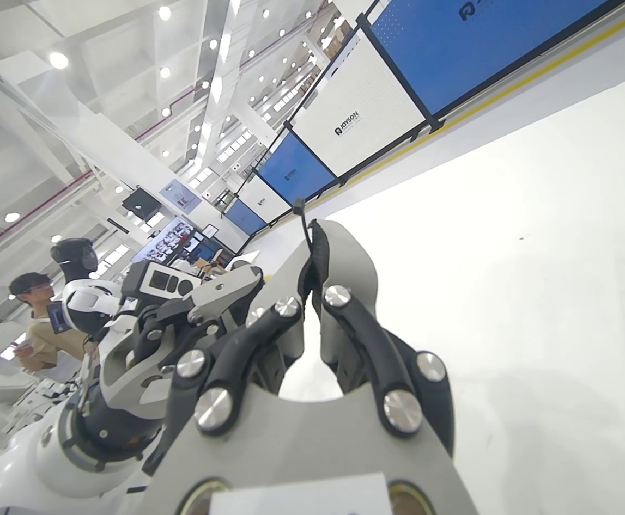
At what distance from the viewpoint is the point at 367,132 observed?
7.616 ft

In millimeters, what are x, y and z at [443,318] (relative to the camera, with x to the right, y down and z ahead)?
(138, 62, 250)

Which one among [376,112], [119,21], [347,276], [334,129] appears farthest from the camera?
[119,21]

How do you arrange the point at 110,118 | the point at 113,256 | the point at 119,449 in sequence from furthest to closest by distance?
the point at 113,256 > the point at 110,118 > the point at 119,449

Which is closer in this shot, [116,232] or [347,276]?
[347,276]

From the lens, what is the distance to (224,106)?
5395 mm

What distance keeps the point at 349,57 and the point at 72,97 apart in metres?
3.63

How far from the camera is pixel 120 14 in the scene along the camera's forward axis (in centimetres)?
288.2

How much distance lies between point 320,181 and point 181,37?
3.56m

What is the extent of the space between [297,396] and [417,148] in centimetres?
227.1

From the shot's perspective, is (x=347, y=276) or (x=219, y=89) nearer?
(x=347, y=276)

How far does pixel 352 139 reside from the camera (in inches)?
97.08

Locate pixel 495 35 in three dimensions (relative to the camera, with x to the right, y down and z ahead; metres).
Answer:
(1.142, -1.388, 1.313)

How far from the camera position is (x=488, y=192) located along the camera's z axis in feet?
0.97

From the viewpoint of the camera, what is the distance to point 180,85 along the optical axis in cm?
461.9

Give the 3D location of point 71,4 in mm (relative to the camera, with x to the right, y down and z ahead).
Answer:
(-2742, -2899, 2678)

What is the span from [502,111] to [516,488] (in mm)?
1997

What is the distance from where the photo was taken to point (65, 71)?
3.21m

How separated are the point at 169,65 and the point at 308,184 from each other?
347.6 cm

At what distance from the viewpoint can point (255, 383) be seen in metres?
0.08

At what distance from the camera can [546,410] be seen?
0.16 m

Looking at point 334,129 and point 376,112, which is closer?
point 376,112

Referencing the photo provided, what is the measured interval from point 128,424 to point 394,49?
233.4 cm
